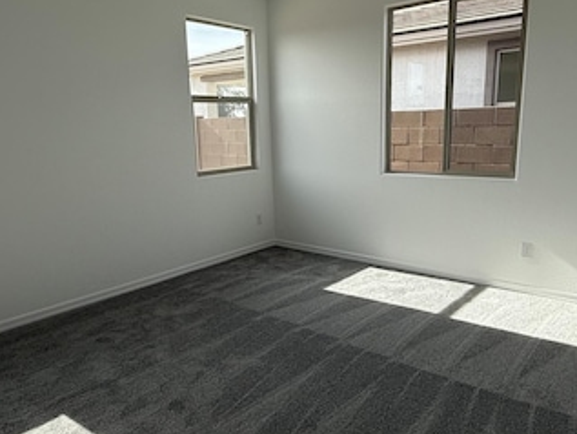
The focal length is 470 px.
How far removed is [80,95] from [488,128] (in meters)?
3.36

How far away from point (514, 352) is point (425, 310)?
0.75 m

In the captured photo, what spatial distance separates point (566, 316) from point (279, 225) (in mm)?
3026

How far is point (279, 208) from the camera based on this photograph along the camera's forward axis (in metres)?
5.37

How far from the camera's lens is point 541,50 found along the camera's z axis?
3380mm

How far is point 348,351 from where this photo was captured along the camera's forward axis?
290cm

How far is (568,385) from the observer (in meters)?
2.45

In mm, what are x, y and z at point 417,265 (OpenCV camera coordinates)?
(1198, 451, 4342)

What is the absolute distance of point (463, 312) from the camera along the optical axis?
3.41 meters

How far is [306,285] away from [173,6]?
106 inches

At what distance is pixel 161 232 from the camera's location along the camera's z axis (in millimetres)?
4258

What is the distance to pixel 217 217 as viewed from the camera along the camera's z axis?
4764 millimetres

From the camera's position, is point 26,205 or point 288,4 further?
point 288,4

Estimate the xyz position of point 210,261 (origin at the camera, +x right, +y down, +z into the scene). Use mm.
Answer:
(-789, 455, 4733)

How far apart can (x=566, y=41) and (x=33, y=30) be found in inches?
146

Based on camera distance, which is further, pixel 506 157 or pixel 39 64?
pixel 506 157

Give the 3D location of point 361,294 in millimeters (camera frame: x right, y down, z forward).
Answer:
(600, 640, 3852)

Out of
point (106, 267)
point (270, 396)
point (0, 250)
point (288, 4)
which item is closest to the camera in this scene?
point (270, 396)

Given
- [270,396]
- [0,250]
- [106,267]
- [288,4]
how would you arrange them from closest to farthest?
1. [270,396]
2. [0,250]
3. [106,267]
4. [288,4]

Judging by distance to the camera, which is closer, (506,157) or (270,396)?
(270,396)

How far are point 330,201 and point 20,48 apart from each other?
2.96m

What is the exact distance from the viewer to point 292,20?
478 cm

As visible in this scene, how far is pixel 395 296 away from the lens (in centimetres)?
378
